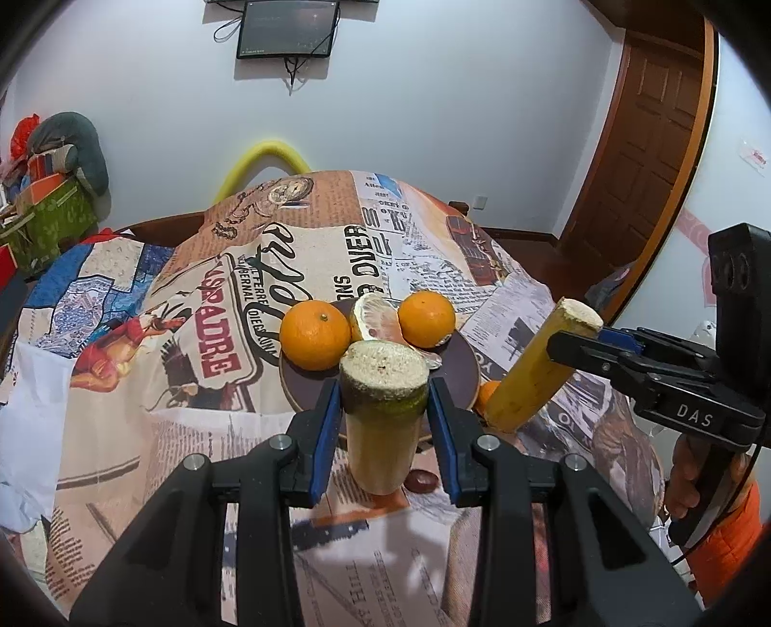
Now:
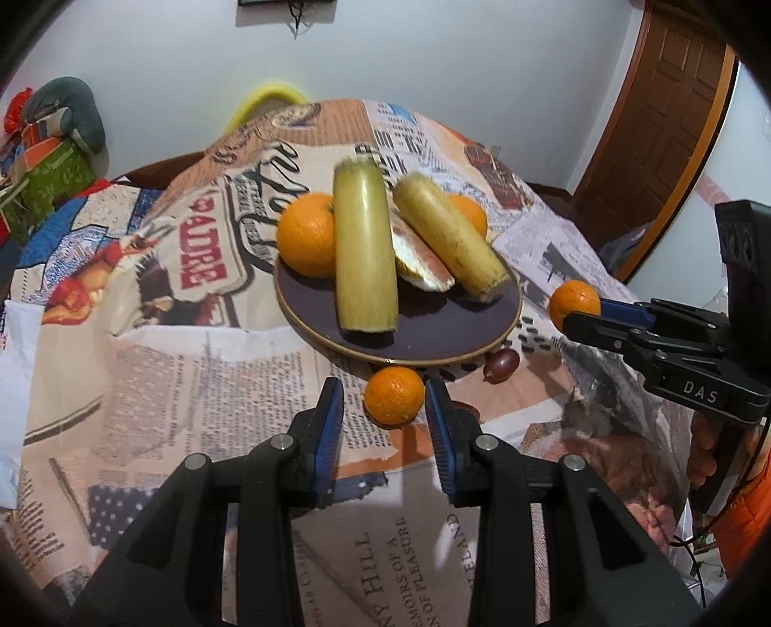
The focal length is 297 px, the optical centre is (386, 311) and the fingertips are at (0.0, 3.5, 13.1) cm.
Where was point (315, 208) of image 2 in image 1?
[311, 316]
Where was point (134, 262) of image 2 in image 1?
[157, 344]
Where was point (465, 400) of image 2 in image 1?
[430, 467]
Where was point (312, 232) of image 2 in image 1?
[309, 339]
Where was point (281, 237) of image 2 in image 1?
[283, 336]
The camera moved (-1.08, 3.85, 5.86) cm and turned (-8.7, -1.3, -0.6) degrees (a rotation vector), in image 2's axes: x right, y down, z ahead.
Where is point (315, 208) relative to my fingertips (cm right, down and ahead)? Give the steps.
Match in image 1: (311, 316)
Lens distortion: too large to triangulate
Depth ~ 19.3 cm
Right of the camera ~ -4.9 cm
Down from the camera ~ -7.1 cm
Offset = (right, down, depth) - fingertips = (-4.9, -7.1, 19.3) - (0.0, 3.5, 13.1) = (-4.9, -10.6, 6.2) cm
Between the fingers? no
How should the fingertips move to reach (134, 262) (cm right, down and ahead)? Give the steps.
Match in image 1: (157, 344)
Lens distortion: too large to triangulate
Depth ~ 18.5 cm
Right of the camera ~ -21.9 cm
Down from the camera ~ -4.3 cm
Offset = (right, down, depth) - fingertips = (-21.9, -4.3, 18.5) - (0.0, 3.5, 13.1) = (-21.9, -7.8, 5.4) cm
Between the fingers? no
